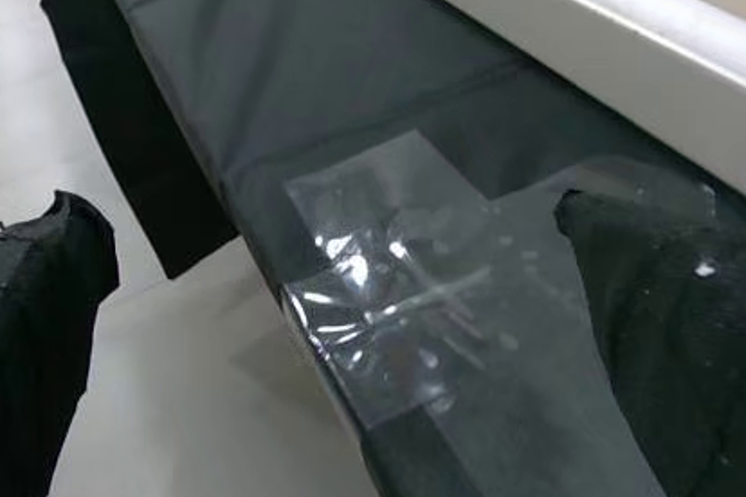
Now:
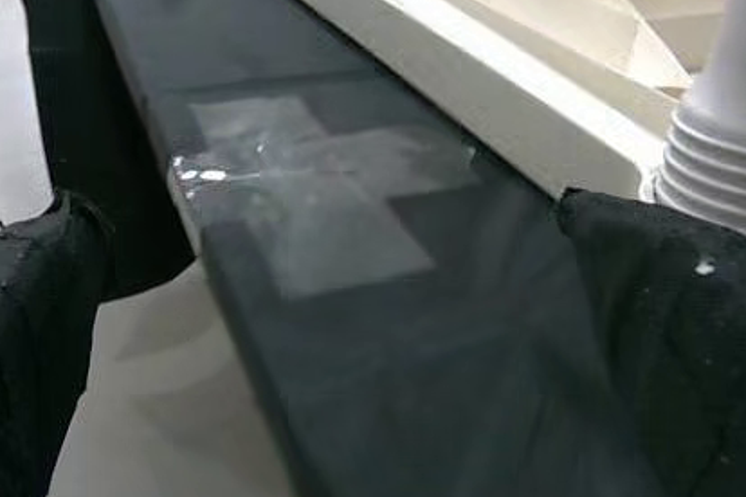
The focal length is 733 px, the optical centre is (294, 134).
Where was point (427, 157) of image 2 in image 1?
hidden
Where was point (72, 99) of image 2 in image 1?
[130, 106]
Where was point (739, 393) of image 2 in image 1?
on the gripper
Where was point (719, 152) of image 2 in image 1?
out of view
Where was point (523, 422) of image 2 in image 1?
out of view
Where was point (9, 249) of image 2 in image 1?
on the gripper
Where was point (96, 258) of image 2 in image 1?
on the gripper
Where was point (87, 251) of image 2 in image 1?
on the gripper
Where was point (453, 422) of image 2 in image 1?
out of view
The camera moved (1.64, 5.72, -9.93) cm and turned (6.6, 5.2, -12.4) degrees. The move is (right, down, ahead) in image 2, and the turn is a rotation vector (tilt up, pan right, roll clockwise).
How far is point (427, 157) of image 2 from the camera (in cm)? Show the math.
In image 1: hidden, so can't triangulate
Estimated depth ≈ 31.3 cm
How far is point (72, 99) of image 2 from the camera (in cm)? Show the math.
In image 1: (130, 106)
Lens distortion: small
Corrected for the turn = (130, 106) rotated by (-6.6, -5.2, 12.4) degrees = (60, 148)
Shift in y = 148 - 99 = 49 px
Pixels from centre = 148 - 134 = 14 px
Depth = (focal length · move down - pixels from centre · move ahead) / shift = (733 · 5.72 - 14 · (-9.93)) / 49 = (4192.76 - (-139.02)) / 49 = 4331.78 / 49 = 88.4 cm
